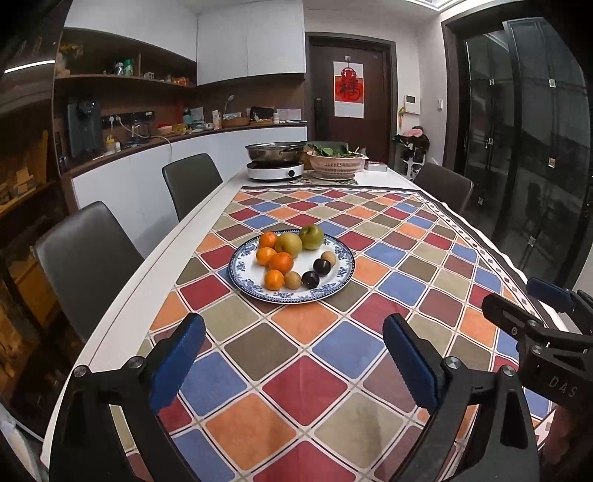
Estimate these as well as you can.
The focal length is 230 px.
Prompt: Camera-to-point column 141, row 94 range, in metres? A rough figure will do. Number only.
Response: 1.18

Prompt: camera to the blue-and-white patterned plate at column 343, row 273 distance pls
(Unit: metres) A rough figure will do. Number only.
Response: 0.36

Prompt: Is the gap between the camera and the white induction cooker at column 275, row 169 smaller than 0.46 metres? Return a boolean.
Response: false

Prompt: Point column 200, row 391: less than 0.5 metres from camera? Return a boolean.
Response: true

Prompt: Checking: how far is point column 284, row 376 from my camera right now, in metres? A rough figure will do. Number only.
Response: 0.22

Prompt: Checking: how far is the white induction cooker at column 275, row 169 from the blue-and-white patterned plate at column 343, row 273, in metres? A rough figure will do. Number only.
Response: 0.62

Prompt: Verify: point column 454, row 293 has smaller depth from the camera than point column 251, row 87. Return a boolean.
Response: true

